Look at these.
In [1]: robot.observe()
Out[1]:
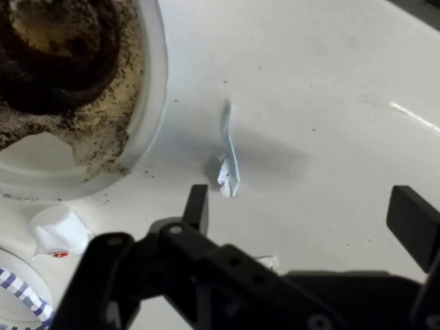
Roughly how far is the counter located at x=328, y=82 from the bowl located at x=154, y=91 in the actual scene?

Looks like 3.7 in.

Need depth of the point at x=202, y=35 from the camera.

It's about 6.9 in away.

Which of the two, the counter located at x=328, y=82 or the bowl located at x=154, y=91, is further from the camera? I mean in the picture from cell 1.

The counter sits farther back.

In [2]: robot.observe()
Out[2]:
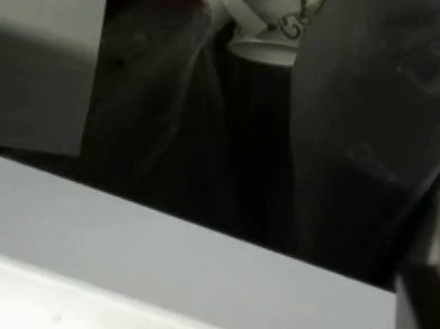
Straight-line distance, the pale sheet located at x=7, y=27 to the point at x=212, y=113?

roughly 7.1 in

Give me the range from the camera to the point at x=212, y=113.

I'd estimate 28.7 in.

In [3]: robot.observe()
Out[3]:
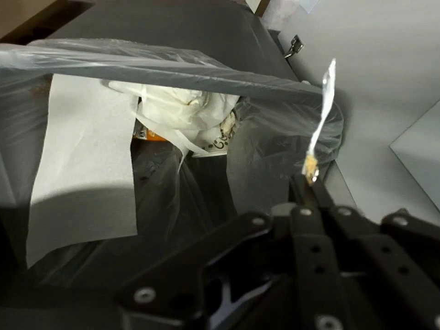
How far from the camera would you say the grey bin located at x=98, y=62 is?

Depth: 12.8 in.

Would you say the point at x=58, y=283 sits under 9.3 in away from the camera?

No

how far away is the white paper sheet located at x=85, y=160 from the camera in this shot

Roughly 20.7 in.

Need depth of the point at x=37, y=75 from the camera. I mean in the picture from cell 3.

Roughly 14.6 in from the viewpoint.

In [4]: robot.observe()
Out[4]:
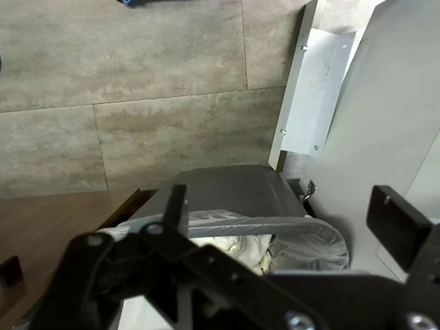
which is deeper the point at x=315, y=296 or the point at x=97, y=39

The point at x=97, y=39, it's more distant.

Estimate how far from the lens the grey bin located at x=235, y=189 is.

I'd say 28.4 in.

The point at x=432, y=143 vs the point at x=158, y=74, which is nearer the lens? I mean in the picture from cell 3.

Going with the point at x=432, y=143.

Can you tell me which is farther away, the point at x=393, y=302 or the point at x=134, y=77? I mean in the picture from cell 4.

The point at x=134, y=77 is more distant.

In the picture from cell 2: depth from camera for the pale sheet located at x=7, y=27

It's about 25.7 in away.

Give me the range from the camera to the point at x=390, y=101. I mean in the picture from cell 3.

Looks like 13.3 in.

